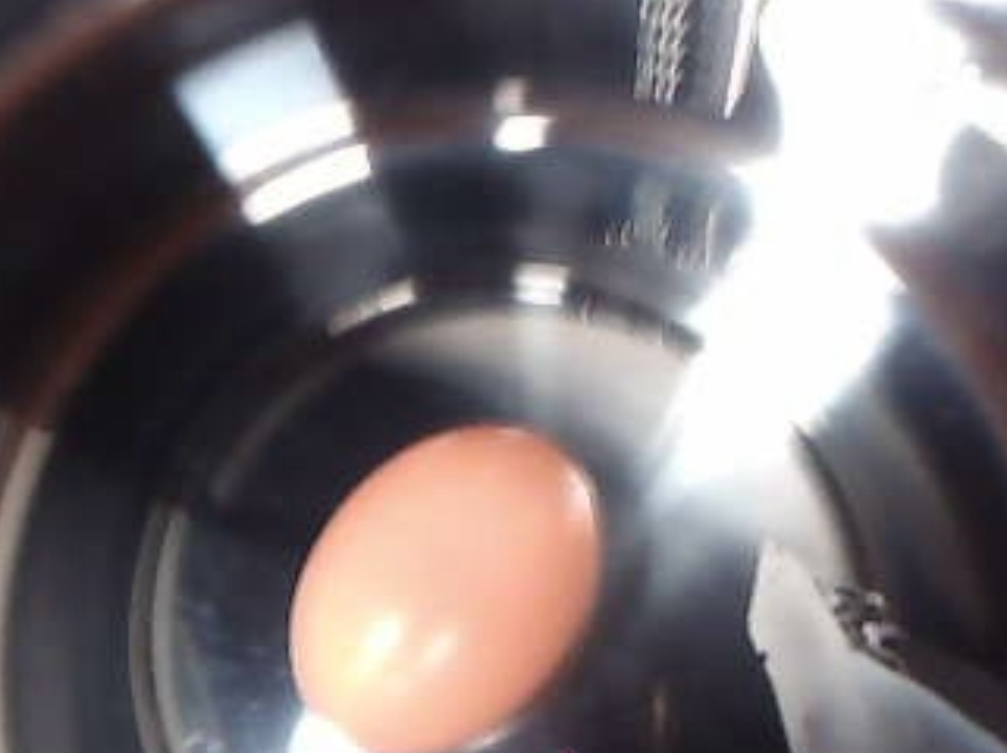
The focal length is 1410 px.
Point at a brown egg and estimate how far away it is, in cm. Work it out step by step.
Location: (447, 588)
Edges: (345, 730), (553, 446)
Size in the image = √((553 − 345)² + (730 − 446)²) = 352 px
Actual size ≈ 5.5 cm
Depth = focal length × actual size / size in the image = 1410 × 5.5 / 352 = 22.0 cm
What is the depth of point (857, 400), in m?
0.25
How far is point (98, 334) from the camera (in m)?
0.26
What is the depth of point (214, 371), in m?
0.28
